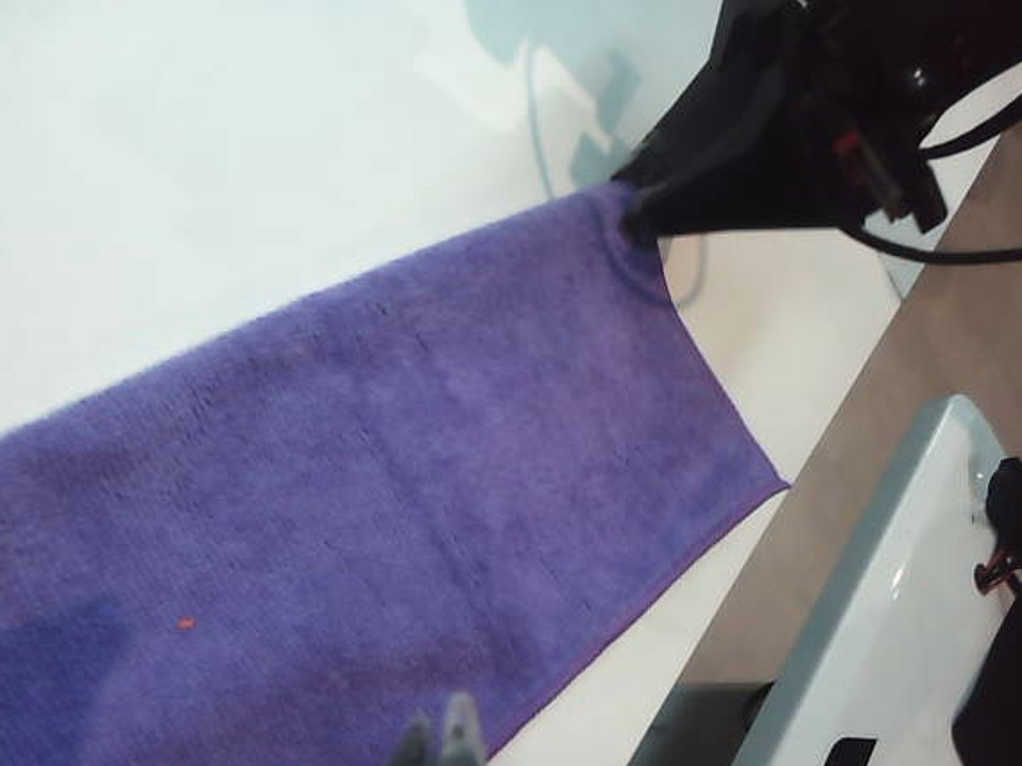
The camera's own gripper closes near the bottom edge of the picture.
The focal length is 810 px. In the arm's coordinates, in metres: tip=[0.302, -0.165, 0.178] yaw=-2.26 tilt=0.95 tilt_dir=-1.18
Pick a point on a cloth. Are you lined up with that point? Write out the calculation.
Cloth: pixel (421, 484)
Going straight down, the gripper lands at: (179, 707)
Offset right in the picture ~ 0.065 m
Offset up in the picture ~ 0.066 m
Picture right, in the arm's axes = (cos(yaw), sin(yaw)) = (cos(-2.26), sin(-2.26)) = (-0.636, -0.772)
Picture up, in the arm's axes = (-sin(yaw), cos(yaw)) = (0.772, -0.636)
Move = offset right * picture right + offset up * picture up = 0.065 * (-0.636, -0.772) + 0.066 * (0.772, -0.636) = (0.010, -0.092) m
Goal = tip + move = (0.302, -0.165) + (0.010, -0.092) = (0.312, -0.257) m
Distance to move = sqrt(0.010**2 + (-0.092)**2) = 0.093 m
Lined up (within 0.02 m)? 0.093 >= 0.02, so no
